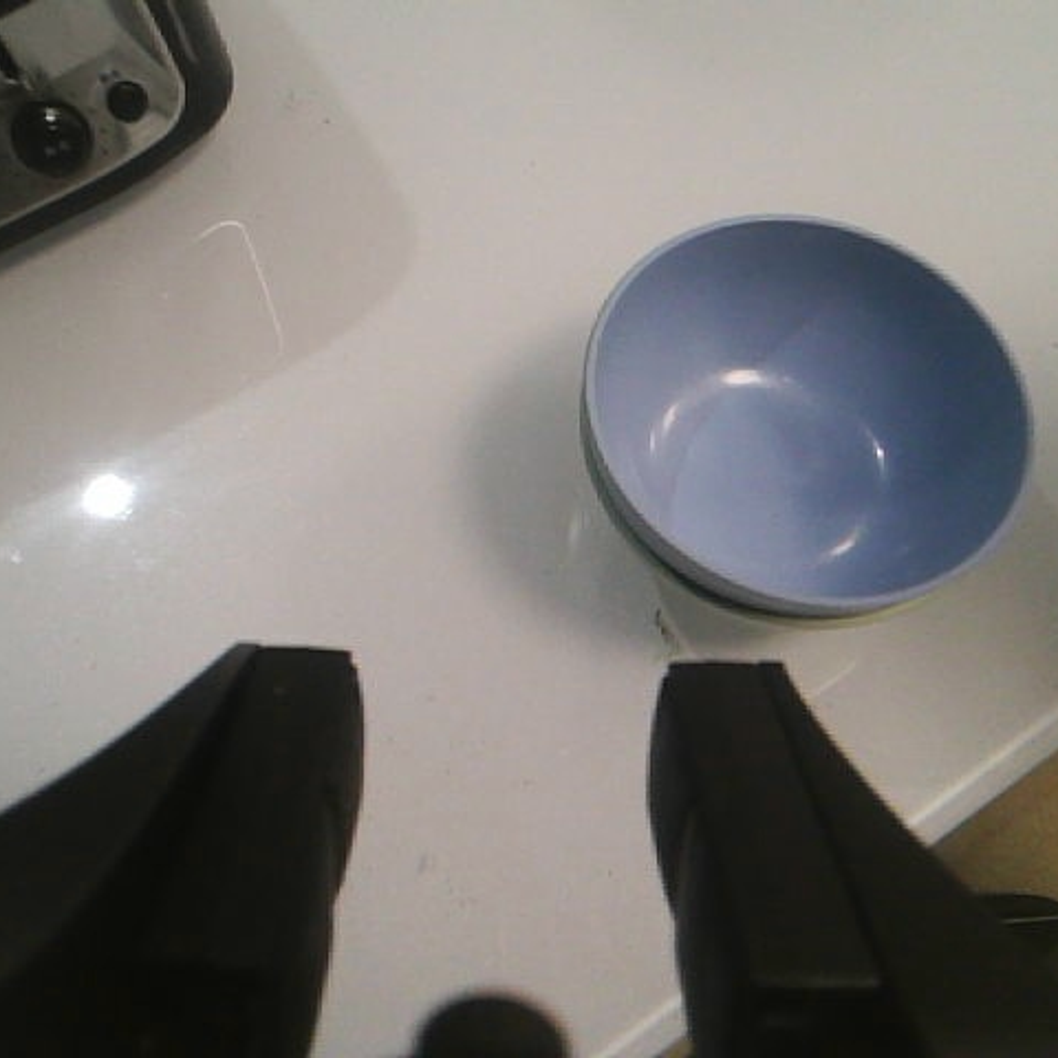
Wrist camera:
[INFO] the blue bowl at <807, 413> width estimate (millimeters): 134
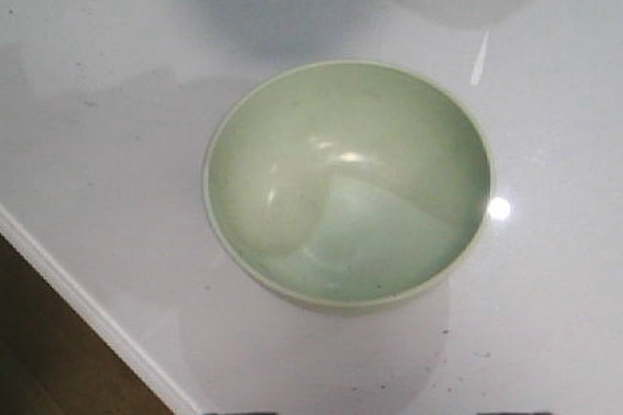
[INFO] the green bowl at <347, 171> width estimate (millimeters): 128
